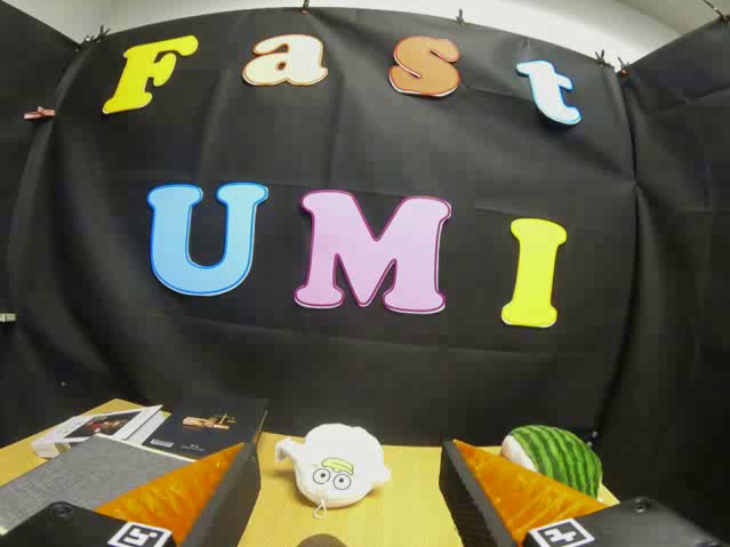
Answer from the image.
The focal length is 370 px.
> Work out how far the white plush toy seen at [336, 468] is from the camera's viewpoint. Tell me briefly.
Approximately 51 cm.
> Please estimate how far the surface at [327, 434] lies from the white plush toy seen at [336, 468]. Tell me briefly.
Around 9 cm, point to point.
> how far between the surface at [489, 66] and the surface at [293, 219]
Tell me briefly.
It comes to 79 cm.
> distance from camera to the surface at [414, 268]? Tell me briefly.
90 cm, roughly.
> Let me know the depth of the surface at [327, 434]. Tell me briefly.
It's roughly 59 cm from the lens.
